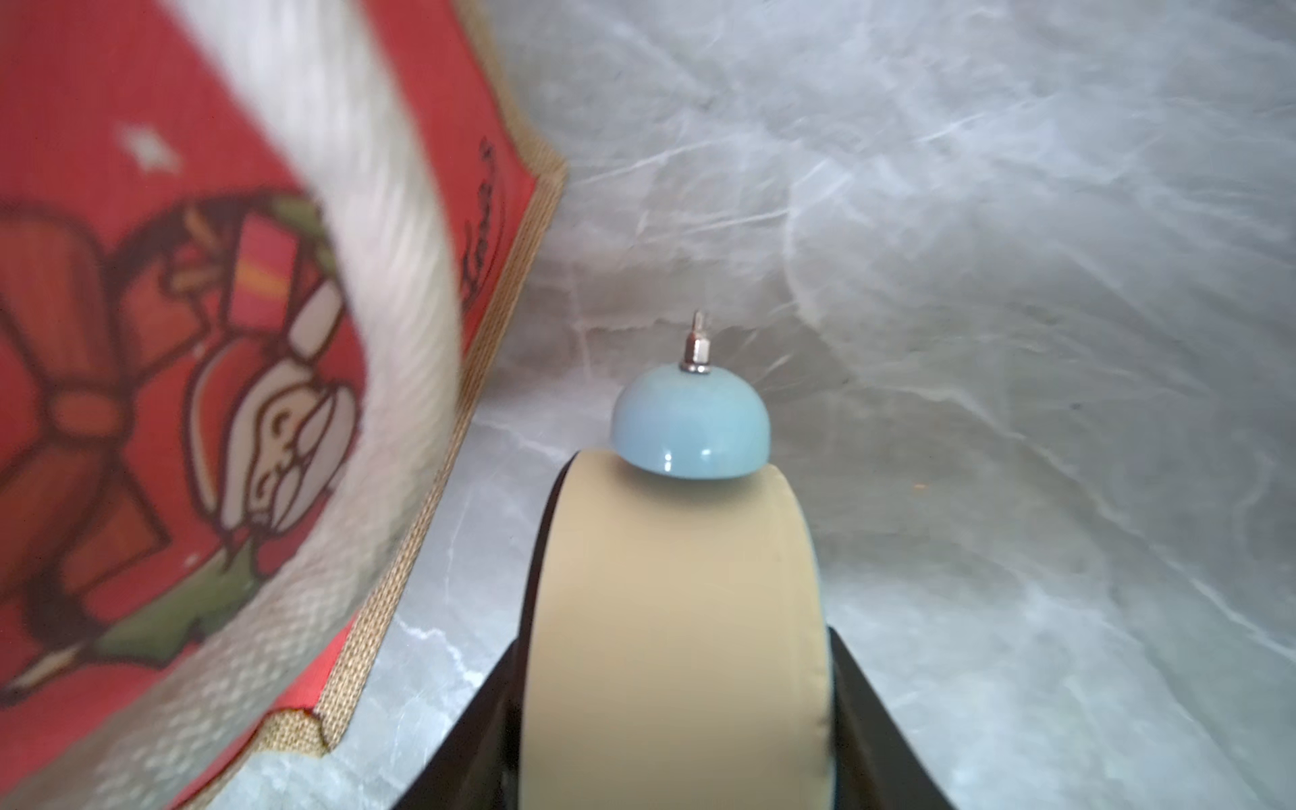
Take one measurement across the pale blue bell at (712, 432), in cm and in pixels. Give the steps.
Actual size ~ 2.7 cm
Endpoints: (648, 371), (753, 472)
Size in the image = sqrt((753 - 648)**2 + (472 - 371)**2) = 146 px
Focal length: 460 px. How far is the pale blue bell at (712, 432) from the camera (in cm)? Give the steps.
Depth = focal length * actual size / size in the image = 460 * 2.7 / 146 = 8.5 cm
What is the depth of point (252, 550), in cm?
9.2
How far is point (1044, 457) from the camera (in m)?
0.180
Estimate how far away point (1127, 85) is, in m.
0.201
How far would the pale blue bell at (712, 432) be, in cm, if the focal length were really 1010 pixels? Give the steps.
Depth = focal length * actual size / size in the image = 1010 * 2.7 / 146 = 18.7 cm
